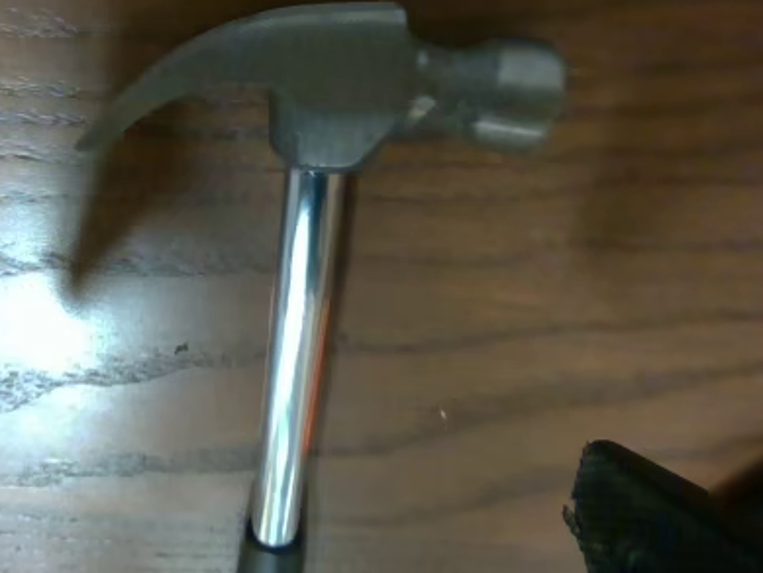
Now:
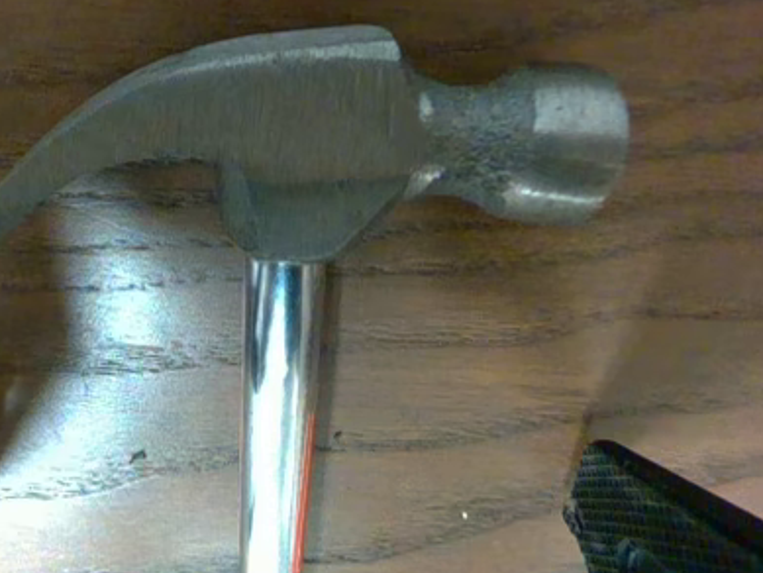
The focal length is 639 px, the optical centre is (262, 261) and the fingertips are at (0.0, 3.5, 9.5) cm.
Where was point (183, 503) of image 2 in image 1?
[213, 394]
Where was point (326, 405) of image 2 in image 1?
[337, 310]
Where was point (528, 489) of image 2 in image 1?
[495, 393]
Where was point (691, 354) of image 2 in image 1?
[623, 279]
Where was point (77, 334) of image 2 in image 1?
[145, 239]
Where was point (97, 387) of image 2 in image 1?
[154, 287]
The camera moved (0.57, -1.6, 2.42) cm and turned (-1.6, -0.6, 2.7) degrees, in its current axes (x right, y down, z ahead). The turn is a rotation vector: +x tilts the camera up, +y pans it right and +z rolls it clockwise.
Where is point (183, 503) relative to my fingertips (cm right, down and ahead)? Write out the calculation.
Match in image 1: (213, 394)
Lens distortion: small
Without the rotation = (213, 394) rotated by (1.6, 0.6, -2.7) degrees = (226, 377)
Shift in y = 377 - 503 = -126 px
Pixels from centre = 377 - 261 = 116 px
Depth = (focal length · move down - pixels from centre · move ahead) / shift = (639 · (-1.6) - 116 · 2.42) / (-126) = (-1022.4 - 280.72) / (-126) = -1303.12 / (-126) = 10.3 cm
Right of the camera = (x - centre x) · depth / focal length = (183 - 262) · 10.3 / 639 = -1.3 cm
Down from the camera = (y - centre y) · depth / focal length = (503 - 261) · 10.3 / 639 = 3.9 cm
Offset = (right, down, depth) - fingertips = (-1.3, 3.9, 10.3) - (0.0, 3.5, 9.5) = (-1.3, 0.4, 0.8) cm
Between the fingers? maybe
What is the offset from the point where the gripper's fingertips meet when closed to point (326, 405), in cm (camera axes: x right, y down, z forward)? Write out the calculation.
Match in image 1: (337, 310)
Lens distortion: small
Without the rotation = (337, 310) rotated by (1.6, 0.6, -2.7) degrees = (345, 288)
Shift in y = 288 - 405 = -117 px
Pixels from centre = 288 - 261 = 27 px
Depth = (focal length · move down - pixels from centre · move ahead) / shift = (639 · (-1.6) - 27 · 2.42) / (-117) = (-1022.4 - 65.34) / (-117) = -1087.74 / (-117) = 9.3 cm
Right of the camera = (x - centre x) · depth / focal length = (326 - 262) · 9.3 / 639 = 0.9 cm
Down from the camera = (y - centre y) · depth / focal length = (405 - 261) · 9.3 / 639 = 2.1 cm
Offset = (right, down, depth) - fingertips = (0.9, 2.1, 9.3) - (0.0, 3.5, 9.5) = (0.9, -1.4, -0.2) cm
Between the fingers? maybe
